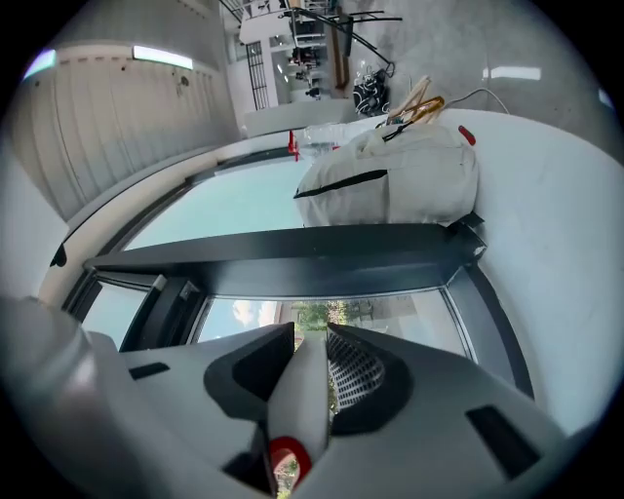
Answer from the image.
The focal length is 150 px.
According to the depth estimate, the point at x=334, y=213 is 28.6cm from the camera.
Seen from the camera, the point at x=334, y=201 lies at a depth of 27.2cm.
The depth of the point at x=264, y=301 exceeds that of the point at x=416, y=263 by 9.8cm.
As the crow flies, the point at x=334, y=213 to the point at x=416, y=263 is 17.6cm.
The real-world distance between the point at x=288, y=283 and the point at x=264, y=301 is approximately 9.9cm.
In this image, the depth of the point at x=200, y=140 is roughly 198.6cm.
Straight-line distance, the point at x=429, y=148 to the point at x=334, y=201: 20.5cm.
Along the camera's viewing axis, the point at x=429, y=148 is 18.6cm out.
